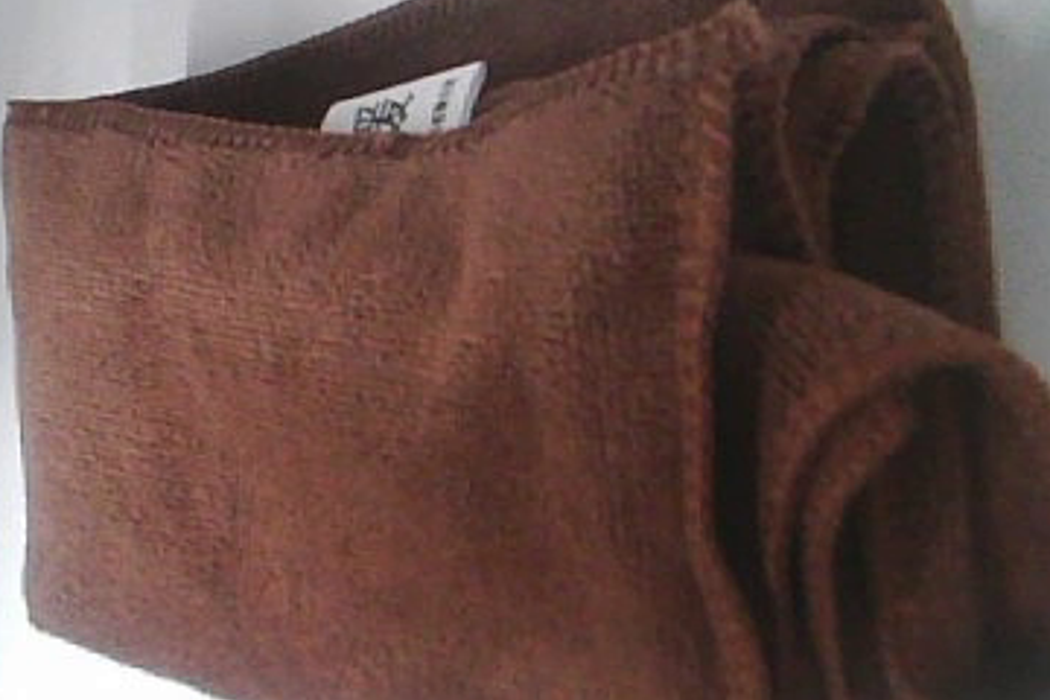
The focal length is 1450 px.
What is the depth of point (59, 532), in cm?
24.0
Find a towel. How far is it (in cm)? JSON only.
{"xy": [506, 418], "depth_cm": 17.2}
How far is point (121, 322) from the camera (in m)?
0.22
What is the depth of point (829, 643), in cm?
15.1
